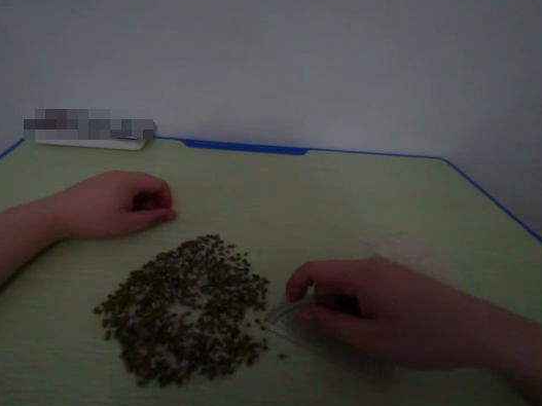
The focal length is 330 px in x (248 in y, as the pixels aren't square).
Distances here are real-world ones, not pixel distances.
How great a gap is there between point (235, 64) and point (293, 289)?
432 millimetres

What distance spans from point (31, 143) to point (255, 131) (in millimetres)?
320

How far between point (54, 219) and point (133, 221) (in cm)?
6.9

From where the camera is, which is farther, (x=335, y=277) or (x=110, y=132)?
(x=110, y=132)

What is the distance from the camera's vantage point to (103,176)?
0.937 feet

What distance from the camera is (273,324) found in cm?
25.4

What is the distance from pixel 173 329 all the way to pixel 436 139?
508 millimetres

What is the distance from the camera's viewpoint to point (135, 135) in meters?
0.449

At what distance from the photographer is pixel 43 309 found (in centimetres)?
21.8

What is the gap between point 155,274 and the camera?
0.262m

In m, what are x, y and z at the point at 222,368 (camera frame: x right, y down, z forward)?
(-0.033, 0.144, 0.218)

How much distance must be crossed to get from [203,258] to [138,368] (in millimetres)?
113

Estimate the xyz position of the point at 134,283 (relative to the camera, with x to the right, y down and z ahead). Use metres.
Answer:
(-0.110, 0.087, 0.252)

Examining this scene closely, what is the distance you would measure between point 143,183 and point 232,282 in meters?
0.144

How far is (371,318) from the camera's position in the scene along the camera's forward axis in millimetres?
223

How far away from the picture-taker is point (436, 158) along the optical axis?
55.7cm

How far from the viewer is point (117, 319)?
0.745 ft

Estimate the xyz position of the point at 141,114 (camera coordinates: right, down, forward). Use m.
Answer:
(-0.198, -0.181, 0.468)

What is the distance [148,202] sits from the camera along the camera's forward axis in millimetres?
327
